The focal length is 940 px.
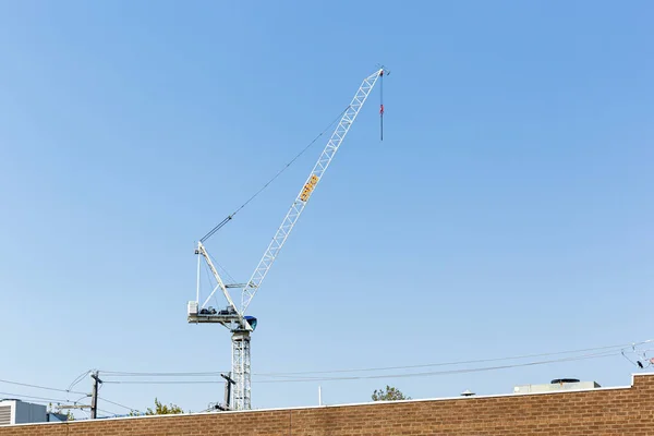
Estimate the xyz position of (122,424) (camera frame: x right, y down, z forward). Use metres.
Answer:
(-8.82, 8.92, 40.56)

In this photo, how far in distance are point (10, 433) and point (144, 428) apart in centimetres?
697

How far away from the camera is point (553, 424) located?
3438 cm

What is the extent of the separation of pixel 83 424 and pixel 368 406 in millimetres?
13190

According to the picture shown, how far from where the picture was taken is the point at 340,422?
1468 inches

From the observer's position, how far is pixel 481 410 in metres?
35.4

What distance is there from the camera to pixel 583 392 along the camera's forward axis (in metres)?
34.1

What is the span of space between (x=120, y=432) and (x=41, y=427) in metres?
4.16

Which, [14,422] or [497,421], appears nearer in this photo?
[497,421]

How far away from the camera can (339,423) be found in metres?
37.3

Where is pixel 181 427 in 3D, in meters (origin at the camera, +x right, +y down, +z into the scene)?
(-6.09, 8.78, 39.34)

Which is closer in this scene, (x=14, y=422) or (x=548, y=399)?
(x=548, y=399)

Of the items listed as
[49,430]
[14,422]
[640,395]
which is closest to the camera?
[640,395]

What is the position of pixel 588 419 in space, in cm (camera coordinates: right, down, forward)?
(941, 725, 3388)

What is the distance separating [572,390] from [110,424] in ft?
64.5

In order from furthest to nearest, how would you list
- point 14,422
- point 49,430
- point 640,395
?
point 14,422, point 49,430, point 640,395

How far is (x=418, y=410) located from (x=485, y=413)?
265 centimetres

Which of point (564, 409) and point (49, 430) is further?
point (49, 430)

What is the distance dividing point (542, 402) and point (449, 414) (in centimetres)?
353

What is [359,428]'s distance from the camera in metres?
37.0

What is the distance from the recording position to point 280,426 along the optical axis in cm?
3819

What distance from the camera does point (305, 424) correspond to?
37.7 meters

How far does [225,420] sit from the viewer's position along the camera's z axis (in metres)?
38.9
